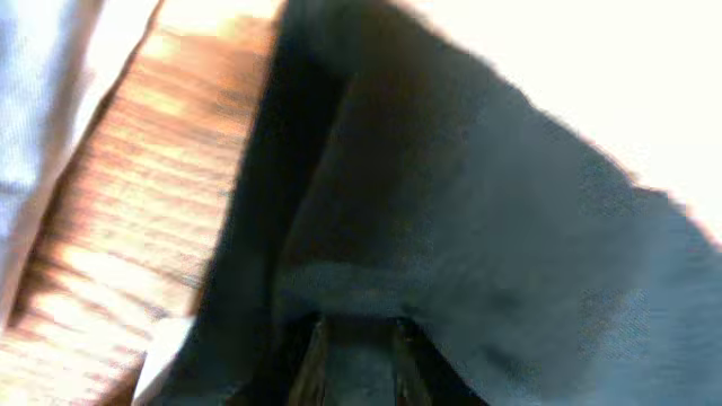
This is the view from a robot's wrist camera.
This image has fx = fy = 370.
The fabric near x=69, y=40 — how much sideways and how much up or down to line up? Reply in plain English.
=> For the TCP to aim directly at the fabric near x=69, y=40, the required in-plane correction is 2.4 in to the left and 2.7 in up.
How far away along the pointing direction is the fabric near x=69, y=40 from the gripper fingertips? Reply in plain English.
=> To be level with the fabric near x=69, y=40, the gripper must still advance 0.5 in.
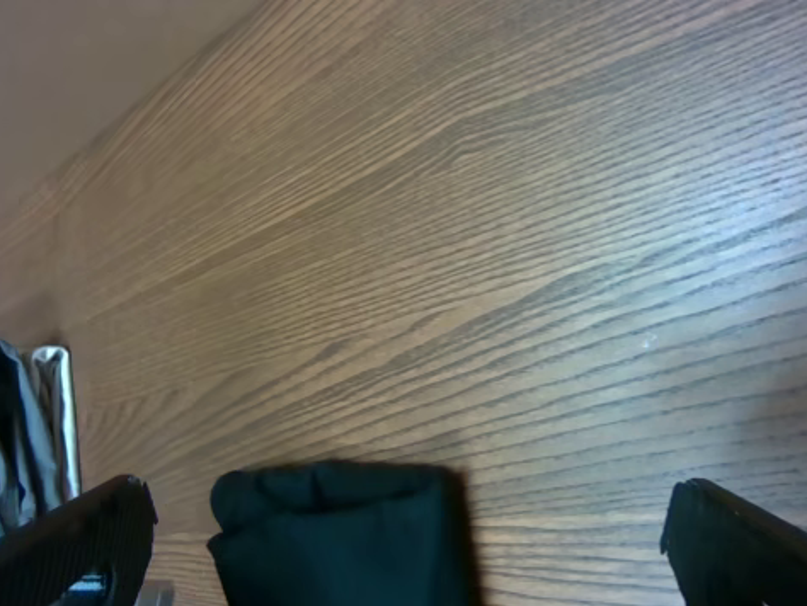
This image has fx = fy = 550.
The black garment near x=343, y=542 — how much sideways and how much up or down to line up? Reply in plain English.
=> For the TCP to aim directly at the black garment near x=343, y=542, the required in-plane correction is 1.5 in to the left and 7.2 in down.
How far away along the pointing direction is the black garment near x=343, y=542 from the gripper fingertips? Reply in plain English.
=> To be level with the black garment near x=343, y=542, the gripper must still advance 6.2 in.
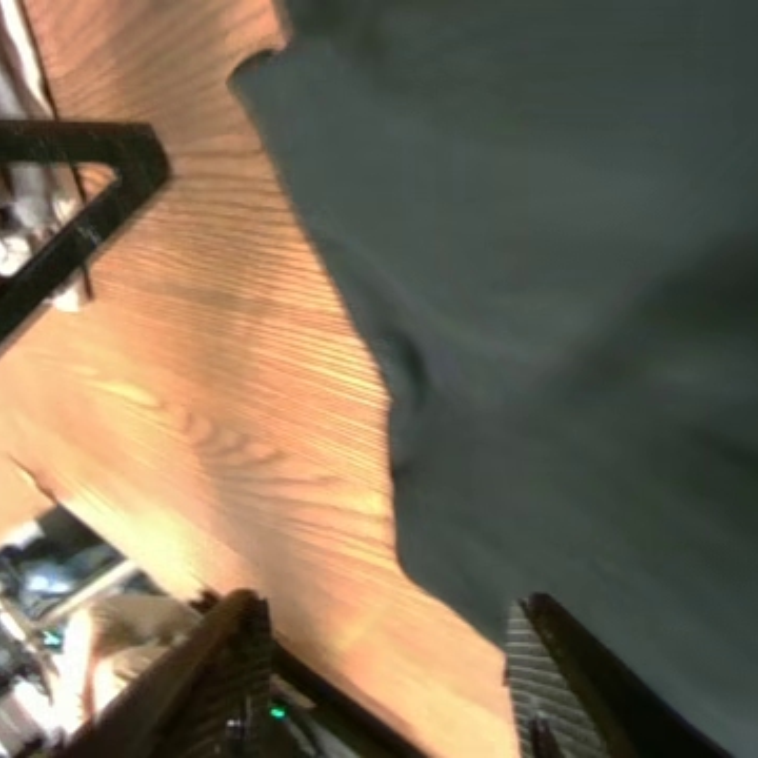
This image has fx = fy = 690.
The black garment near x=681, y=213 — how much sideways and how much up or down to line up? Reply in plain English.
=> For the TCP to aim directly at the black garment near x=681, y=213, the required in-plane correction is 2.8 in to the right and 1.5 in up.
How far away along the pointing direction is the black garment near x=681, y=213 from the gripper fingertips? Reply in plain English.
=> To be level with the black garment near x=681, y=213, the gripper must still advance 3.8 in.
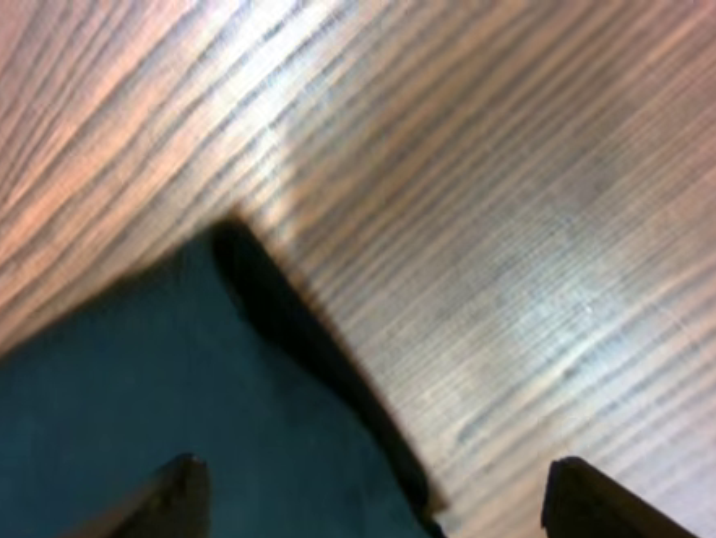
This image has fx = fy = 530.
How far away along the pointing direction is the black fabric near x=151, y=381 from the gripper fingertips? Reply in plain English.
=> To be level with the black fabric near x=151, y=381, the gripper must still advance 3.5 in.
